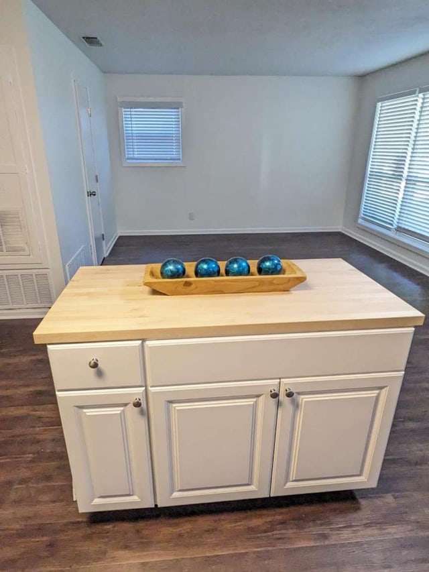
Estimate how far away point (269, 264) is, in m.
1.379
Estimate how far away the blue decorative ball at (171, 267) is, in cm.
132.9
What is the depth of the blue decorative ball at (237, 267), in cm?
136.9
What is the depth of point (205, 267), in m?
1.352
